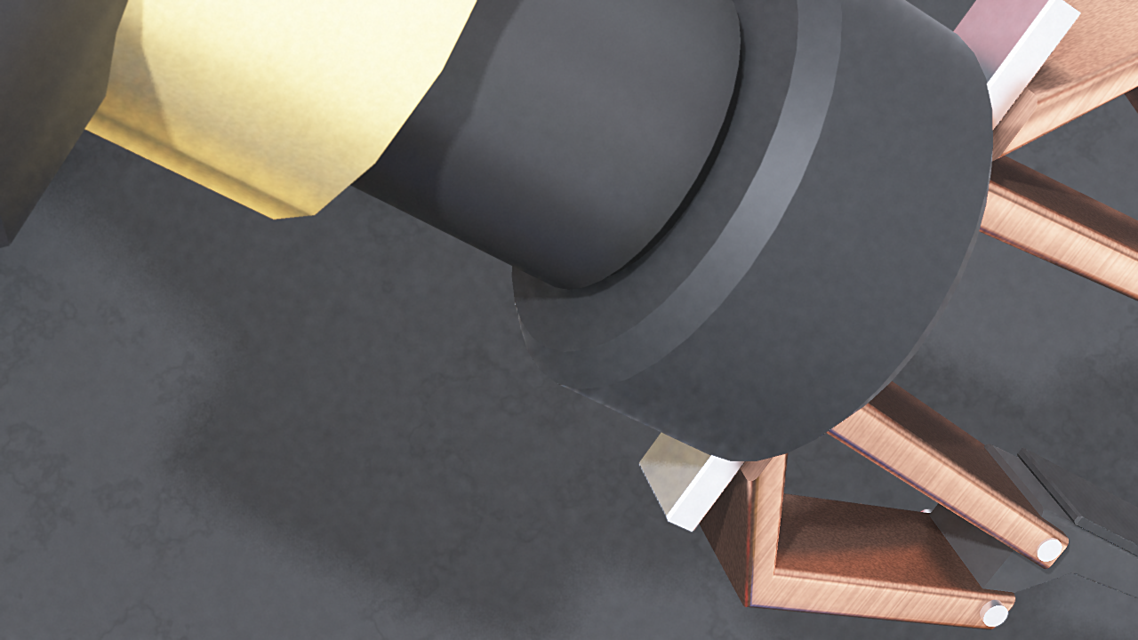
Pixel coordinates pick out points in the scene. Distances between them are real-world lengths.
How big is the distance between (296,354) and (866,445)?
1.027ft

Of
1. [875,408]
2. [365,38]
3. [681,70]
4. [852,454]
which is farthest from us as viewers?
[852,454]

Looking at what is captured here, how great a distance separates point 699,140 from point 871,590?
0.098 meters

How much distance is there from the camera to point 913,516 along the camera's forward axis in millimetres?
340

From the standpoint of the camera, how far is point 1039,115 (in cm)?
27.7

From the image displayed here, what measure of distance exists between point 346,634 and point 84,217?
0.531ft

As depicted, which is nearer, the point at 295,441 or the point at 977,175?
the point at 977,175

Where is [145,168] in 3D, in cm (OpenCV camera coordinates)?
(-13.7, -4.9, 60.5)

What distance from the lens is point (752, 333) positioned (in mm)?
254

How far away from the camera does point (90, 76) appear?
0.709ft

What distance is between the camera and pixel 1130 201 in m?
0.598

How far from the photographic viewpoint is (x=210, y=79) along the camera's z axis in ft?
0.731

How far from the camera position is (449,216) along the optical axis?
256 mm

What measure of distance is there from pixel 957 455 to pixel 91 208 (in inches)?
14.41

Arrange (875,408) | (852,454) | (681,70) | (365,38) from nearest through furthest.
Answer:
(365,38) → (681,70) → (875,408) → (852,454)

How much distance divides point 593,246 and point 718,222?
19mm

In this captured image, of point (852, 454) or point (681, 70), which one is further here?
point (852, 454)

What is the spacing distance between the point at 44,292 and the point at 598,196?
0.378 meters

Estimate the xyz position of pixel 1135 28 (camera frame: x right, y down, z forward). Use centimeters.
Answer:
(8.6, -4.4, 28.3)

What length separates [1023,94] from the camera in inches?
11.02

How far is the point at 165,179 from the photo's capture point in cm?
60.3

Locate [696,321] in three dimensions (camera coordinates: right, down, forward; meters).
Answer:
(0.017, 0.000, 0.252)
